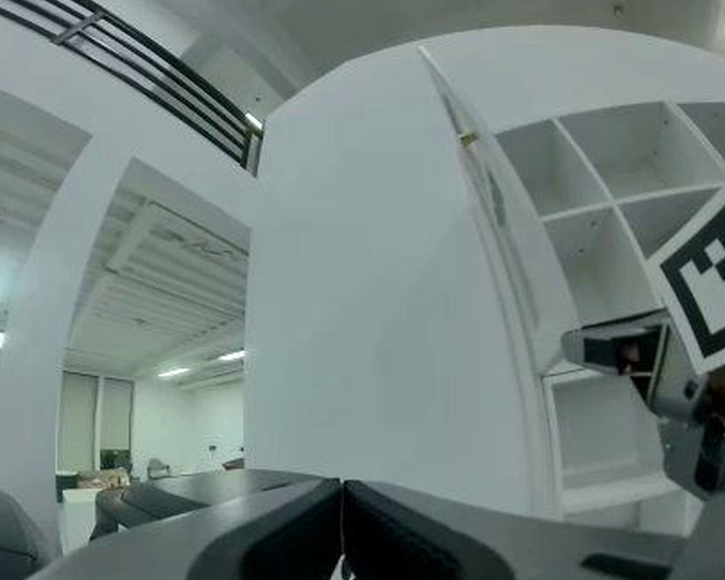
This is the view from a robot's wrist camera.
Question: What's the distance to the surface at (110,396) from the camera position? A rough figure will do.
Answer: I'd estimate 4.06m.

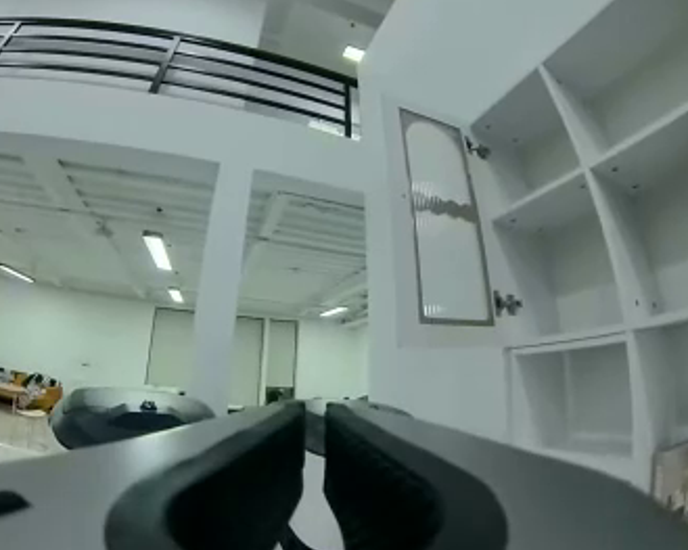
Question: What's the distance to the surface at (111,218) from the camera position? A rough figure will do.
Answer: I'd estimate 2.84m.

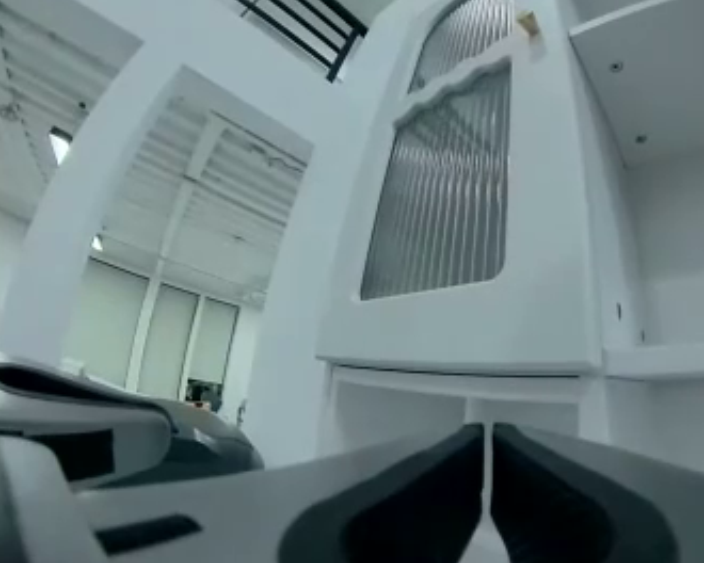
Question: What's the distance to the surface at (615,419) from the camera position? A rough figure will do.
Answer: I'd estimate 0.14m.

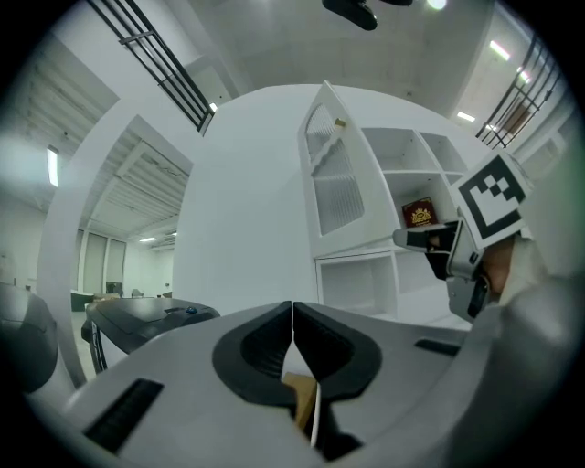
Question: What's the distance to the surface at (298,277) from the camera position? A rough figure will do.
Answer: I'd estimate 0.70m.

